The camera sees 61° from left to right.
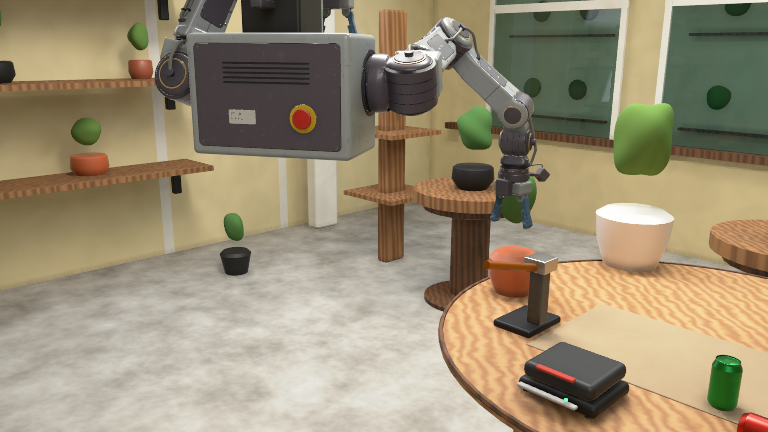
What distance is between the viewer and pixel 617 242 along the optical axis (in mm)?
2203

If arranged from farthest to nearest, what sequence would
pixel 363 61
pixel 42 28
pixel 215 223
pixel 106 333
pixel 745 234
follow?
pixel 215 223 > pixel 42 28 > pixel 106 333 > pixel 745 234 > pixel 363 61

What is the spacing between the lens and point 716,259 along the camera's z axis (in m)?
4.852

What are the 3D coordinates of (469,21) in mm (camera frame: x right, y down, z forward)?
(827, -1881, 6247)

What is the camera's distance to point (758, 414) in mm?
1351

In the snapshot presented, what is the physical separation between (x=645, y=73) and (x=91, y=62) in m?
4.113

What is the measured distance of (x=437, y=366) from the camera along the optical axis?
323.9 centimetres

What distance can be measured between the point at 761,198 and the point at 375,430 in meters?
3.439

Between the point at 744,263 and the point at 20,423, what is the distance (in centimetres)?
315.2

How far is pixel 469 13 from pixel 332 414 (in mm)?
4556

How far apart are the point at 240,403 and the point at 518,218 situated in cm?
163.3

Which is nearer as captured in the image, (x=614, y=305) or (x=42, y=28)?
(x=614, y=305)

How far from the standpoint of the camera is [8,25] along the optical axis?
156.17 inches

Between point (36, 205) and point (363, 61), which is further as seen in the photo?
point (36, 205)

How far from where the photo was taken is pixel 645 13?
5037 millimetres

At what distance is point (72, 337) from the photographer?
11.604ft

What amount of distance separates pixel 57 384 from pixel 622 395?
8.741 ft

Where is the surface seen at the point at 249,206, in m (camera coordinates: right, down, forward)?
(-1.132, -0.080, 5.435)

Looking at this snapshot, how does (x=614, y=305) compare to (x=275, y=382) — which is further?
(x=275, y=382)

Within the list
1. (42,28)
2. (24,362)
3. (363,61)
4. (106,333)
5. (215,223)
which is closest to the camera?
(363,61)

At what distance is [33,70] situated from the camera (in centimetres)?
410.8

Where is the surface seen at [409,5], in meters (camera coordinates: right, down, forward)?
(0.249, -2.054, 6.303)

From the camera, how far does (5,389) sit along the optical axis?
299.5cm
